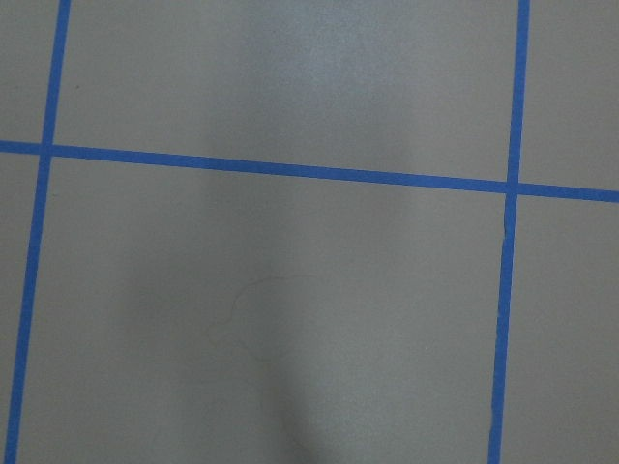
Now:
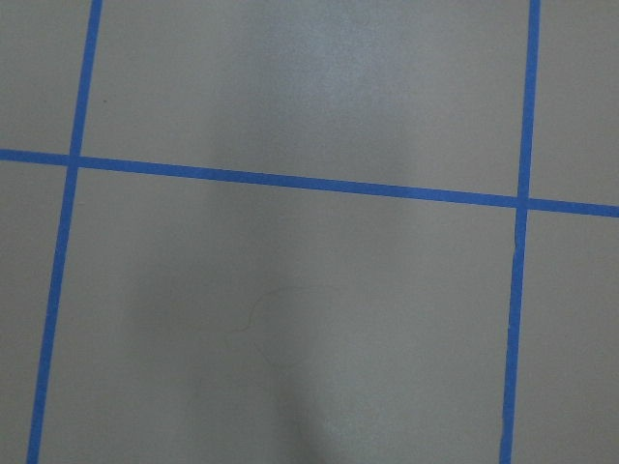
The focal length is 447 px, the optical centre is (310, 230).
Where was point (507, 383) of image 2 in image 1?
[496, 373]
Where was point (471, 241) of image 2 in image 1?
[459, 228]
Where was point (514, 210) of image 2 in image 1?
[503, 195]
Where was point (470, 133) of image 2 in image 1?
[458, 117]
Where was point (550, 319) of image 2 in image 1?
[541, 307]
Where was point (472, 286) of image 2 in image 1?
[460, 274]
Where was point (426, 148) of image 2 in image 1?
[412, 132]
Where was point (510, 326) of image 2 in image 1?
[499, 315]
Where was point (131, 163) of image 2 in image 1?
[106, 151]
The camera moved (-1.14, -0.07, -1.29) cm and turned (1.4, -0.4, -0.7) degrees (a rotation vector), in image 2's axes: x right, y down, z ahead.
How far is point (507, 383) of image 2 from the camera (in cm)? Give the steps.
Match in image 1: (496, 373)
Lens distortion: small
With the camera's turn undone = (496, 373) rotated by (-1.4, 0.4, 0.7) degrees = (499, 388)
Shift in x = 499 - 507 = -8 px, too small to triangulate
Depth by eye ≈ 38.4 cm
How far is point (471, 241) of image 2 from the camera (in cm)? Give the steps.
Match in image 1: (459, 228)
Lens distortion: small
With the camera's turn undone = (459, 228) rotated by (-1.4, 0.4, 0.7) degrees = (462, 241)
Shift in x = 462 - 471 = -9 px, too small to triangulate
Depth by eye ≈ 39.3 cm
